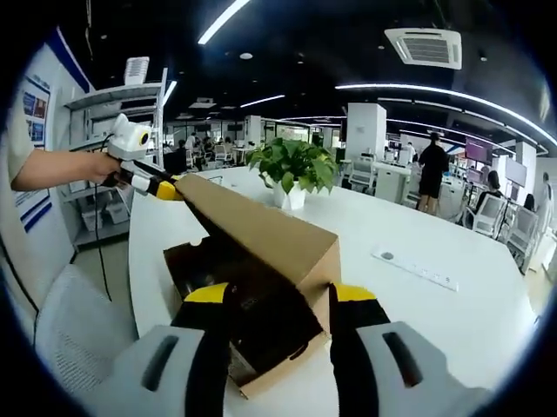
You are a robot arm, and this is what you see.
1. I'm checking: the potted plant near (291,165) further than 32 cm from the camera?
yes
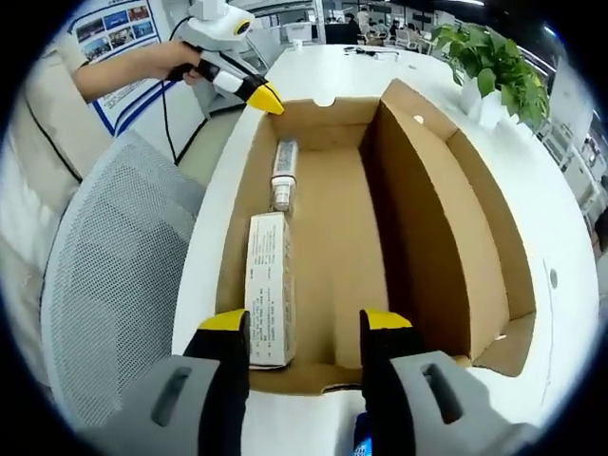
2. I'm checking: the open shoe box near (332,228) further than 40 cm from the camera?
no
